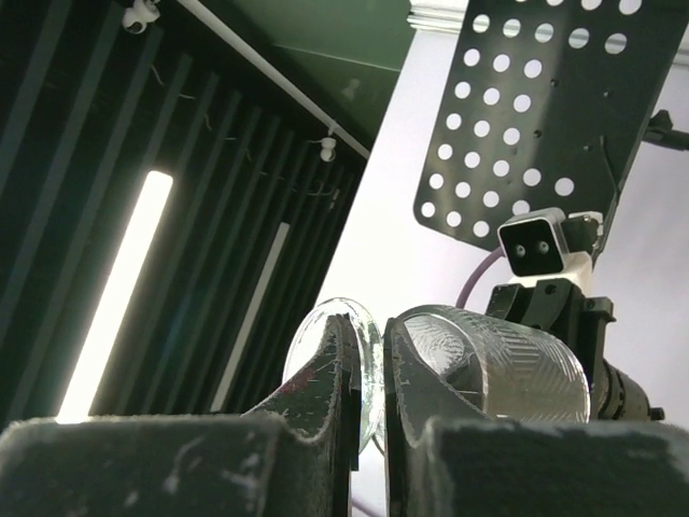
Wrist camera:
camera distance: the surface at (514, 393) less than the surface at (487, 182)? yes
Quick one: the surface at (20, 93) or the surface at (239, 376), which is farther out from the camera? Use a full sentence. Ranking the surface at (239, 376) and the surface at (20, 93) by depth, the farther comes out as the surface at (239, 376).
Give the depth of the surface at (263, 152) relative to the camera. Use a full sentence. From the viewpoint of this photo, the surface at (263, 152) is 2.26 meters away.
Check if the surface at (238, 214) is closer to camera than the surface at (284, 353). yes
